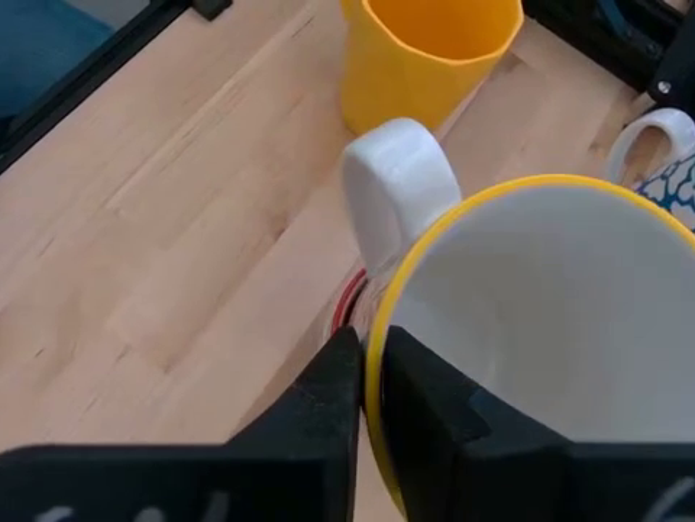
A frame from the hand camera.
Prompt: How far is pixel <384, 218> from where the picture was taken, in centimetres?
Response: Estimated at 11.6 cm.

Prompt: Measure the straight-line distance from pixel <603, 144> to pixel <369, 199>. In centimetres, please.
Response: Around 32.1 cm, point to point.

Prompt: How far off is pixel <603, 144> from whoever took this picture, in centimetres?
Response: About 36.6 cm from the camera.

